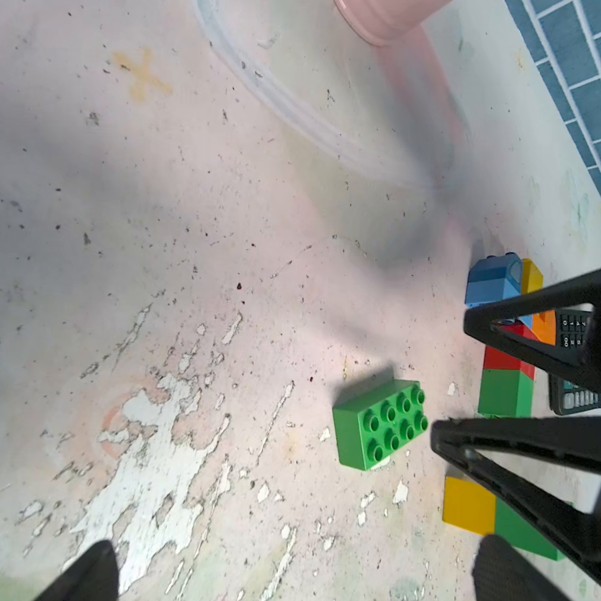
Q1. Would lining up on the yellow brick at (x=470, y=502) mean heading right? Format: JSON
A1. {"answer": true}

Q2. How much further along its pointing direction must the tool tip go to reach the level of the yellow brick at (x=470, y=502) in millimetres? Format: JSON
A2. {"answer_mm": 142}

